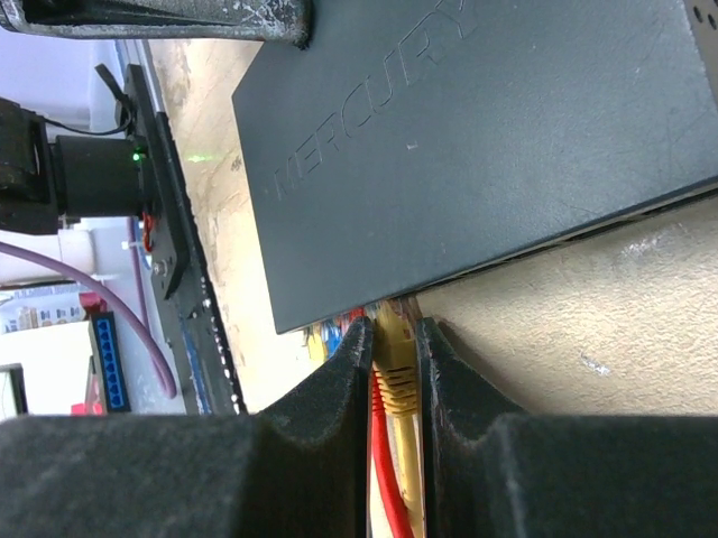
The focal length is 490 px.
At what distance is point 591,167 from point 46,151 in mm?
398

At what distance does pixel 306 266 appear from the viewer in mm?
163

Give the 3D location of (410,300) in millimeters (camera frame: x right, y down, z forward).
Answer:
(16, 10, 154)

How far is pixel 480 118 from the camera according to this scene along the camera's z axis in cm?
9.5

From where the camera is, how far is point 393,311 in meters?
0.147

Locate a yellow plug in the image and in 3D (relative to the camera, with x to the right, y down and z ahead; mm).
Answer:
(397, 356), at (12, 26, 144)

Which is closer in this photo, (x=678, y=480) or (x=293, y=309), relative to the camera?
(x=678, y=480)

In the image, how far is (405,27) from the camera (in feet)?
0.363

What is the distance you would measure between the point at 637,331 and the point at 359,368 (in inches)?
2.31

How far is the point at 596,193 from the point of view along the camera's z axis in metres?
0.076

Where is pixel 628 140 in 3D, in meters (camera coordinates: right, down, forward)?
(0.041, -0.020, 0.071)

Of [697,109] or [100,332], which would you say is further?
[100,332]

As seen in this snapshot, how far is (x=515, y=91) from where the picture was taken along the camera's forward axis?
3.44 inches

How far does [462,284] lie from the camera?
0.138 m

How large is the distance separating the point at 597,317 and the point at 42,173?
0.385 metres

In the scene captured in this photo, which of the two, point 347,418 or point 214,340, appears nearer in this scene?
point 347,418

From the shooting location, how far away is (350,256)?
140 mm

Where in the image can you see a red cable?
(380, 448)

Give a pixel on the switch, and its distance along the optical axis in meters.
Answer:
(479,135), 0.096 meters

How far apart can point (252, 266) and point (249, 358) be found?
58mm
